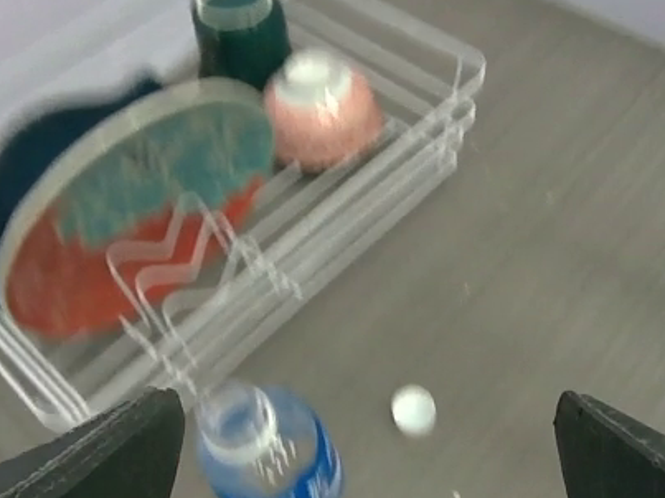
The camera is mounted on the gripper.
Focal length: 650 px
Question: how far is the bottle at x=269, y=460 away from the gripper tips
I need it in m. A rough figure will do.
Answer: 0.15 meters

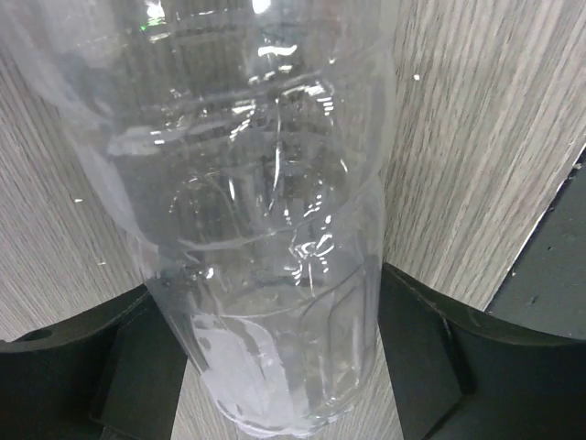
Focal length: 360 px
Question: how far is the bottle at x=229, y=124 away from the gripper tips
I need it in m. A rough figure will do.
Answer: 0.07 meters

